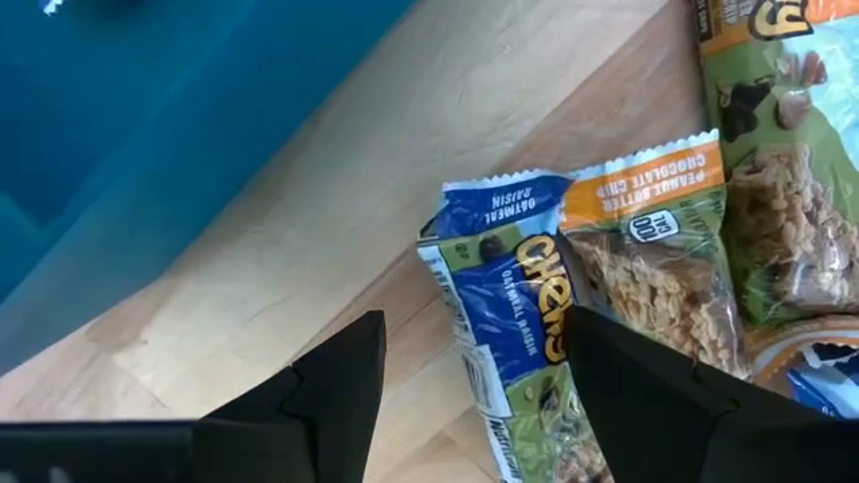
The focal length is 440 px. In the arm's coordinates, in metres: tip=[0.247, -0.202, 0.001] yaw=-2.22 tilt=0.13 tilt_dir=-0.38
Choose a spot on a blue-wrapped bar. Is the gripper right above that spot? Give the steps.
Blue-wrapped bar: at (510, 302)
Spot straight below the gripper: (473, 322)
Gap right in the picture ≈ 0.008 m
Gap up in the picture ≈ 0.010 m
Picture right, in the arm's axes = (cos(yaw), sin(yaw)) = (cos(-2.22), sin(-2.22)) = (-0.605, -0.797)
Picture up, in the arm's axes = (-sin(yaw), cos(yaw)) = (0.797, -0.605)
Move = gap right * picture right + gap up * picture up = 0.008 * (-0.605, -0.797) + 0.010 * (0.797, -0.605) = (0.003, -0.012) m
Goal = tip + move = (0.247, -0.202) + (0.003, -0.012) = (0.250, -0.214) m
Distance to move = sqrt(0.003^2 + (-0.012)^2) = 0.012 m
Lined up (within 0.02 m)? 0.012 < 0.02, so yes
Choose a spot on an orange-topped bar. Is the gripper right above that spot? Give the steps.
Orange-topped bar: at (651, 248)
Spot straight below the gripper: (473, 322)
Gap right in the picture ≈ 0.041 m
Gap up in the picture ≈ 0.020 m
Picture right, in the arm's axes = (cos(yaw), sin(yaw)) = (cos(-2.22), sin(-2.22)) = (-0.605, -0.797)
Picture up, in the arm's axes = (-sin(yaw), cos(yaw)) = (0.797, -0.605)
Move = gap right * picture right + gap up * picture up = 0.041 * (-0.605, -0.797) + 0.020 * (0.797, -0.605) = (-0.009, -0.045) m
Goal = tip + move = (0.247, -0.202) + (-0.009, -0.045) = (0.238, -0.247) m
Distance to move = sqrt((-0.009)^2 + (-0.045)^2) = 0.046 m
Lined up (within 0.02 m)? 0.046 >= 0.02, so no
